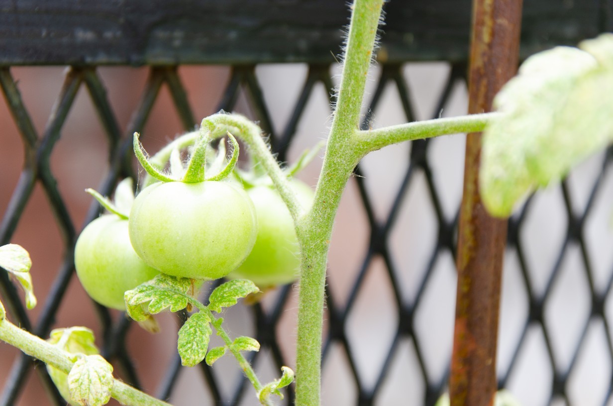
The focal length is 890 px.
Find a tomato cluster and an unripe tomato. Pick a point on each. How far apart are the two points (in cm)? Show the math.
Tomato cluster: pixel (190, 238), depth ≈ 35.3 cm
Unripe tomato: pixel (193, 227), depth ≈ 35.3 cm
Gap in the image plane ≈ 0.4 cm
Depth gap = 35.3 - 35.3 = 0.0 cm
Distance = √(gap in the image plane² + depth gap²) = √(0.4² + 0.0²) = 0.4 cm
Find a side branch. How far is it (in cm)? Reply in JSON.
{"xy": [421, 130], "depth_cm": 34.0}
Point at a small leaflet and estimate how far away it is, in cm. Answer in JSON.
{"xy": [157, 296], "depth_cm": 35.8}
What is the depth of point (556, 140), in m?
0.28
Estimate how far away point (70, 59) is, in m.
0.48
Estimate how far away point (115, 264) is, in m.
0.39
